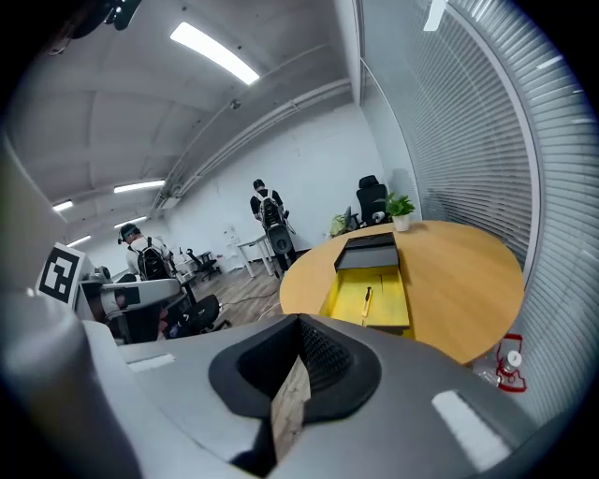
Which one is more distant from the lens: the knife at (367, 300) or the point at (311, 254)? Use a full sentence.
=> Between the knife at (367, 300) and the point at (311, 254), the one lying at greater depth is the point at (311, 254).
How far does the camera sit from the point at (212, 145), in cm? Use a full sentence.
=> Along the camera's viewing axis, the point at (212, 145) is 287 cm out.
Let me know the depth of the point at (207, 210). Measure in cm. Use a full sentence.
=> Looking through the camera, the point at (207, 210) is about 382 cm away.
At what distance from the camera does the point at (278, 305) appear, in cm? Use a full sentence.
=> The camera sees the point at (278, 305) at a depth of 163 cm.
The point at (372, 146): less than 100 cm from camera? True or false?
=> false
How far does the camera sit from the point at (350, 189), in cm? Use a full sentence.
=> The range from the camera to the point at (350, 189) is 241 cm.
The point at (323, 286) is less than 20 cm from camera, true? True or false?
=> false
